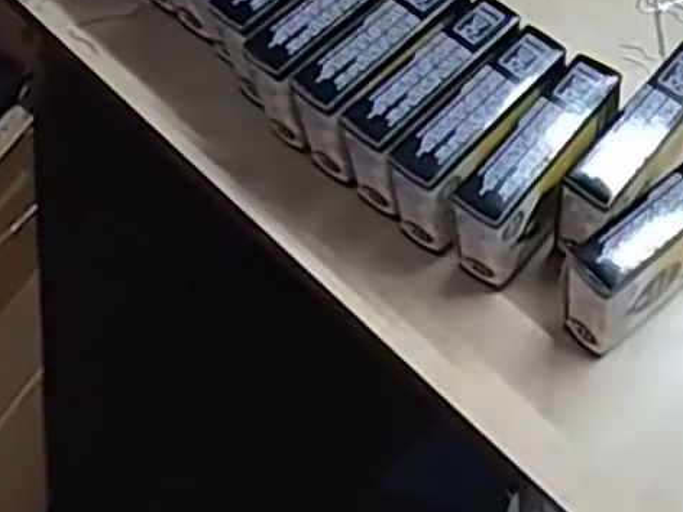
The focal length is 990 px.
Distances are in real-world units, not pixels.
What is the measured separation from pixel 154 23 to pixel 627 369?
0.24 m

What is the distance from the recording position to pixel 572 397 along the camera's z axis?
34.3cm

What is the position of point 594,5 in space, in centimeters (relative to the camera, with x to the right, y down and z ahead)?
(10.7, -10.7, 40.1)

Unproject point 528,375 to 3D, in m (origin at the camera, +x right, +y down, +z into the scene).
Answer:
(0.067, 0.042, 0.349)

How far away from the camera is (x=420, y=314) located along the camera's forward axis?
36.0 centimetres

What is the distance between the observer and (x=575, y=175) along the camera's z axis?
0.32m

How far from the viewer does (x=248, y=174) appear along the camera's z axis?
389 millimetres

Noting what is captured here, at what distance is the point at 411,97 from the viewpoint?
0.33 metres

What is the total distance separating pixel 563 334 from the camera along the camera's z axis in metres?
0.35

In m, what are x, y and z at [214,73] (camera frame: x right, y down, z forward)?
(-0.048, -0.073, 0.405)

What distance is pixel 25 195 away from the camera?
495mm

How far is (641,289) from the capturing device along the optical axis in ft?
1.02

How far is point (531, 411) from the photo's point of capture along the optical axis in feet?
1.12

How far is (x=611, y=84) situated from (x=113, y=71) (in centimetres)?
20.7
